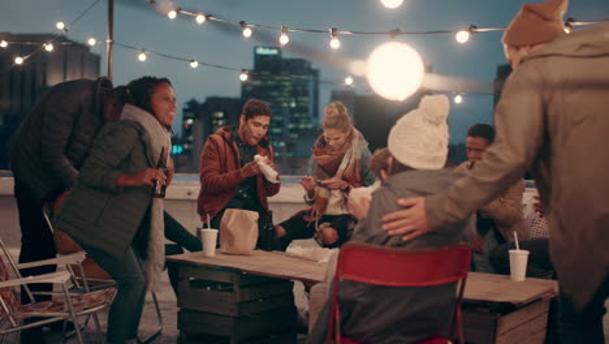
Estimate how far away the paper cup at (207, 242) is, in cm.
383.8
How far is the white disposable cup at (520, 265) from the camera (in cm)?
330.9
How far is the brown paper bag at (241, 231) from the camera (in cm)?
393.4
